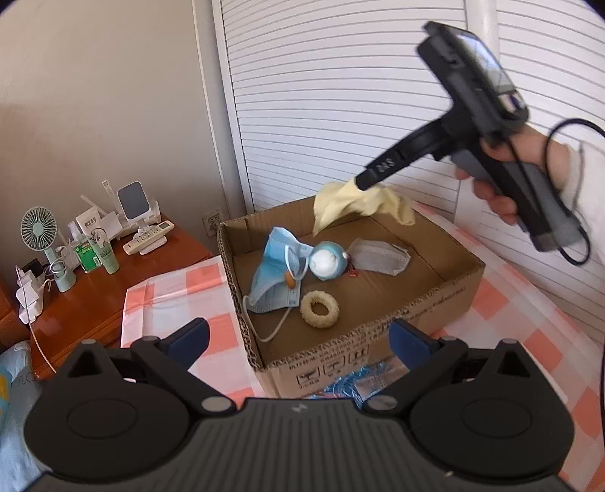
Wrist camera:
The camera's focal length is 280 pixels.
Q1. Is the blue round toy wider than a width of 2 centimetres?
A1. yes

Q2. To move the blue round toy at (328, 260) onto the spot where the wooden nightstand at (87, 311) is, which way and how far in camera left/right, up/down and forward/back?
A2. 45.6 centimetres left, 10.8 centimetres down and 11.4 centimetres forward

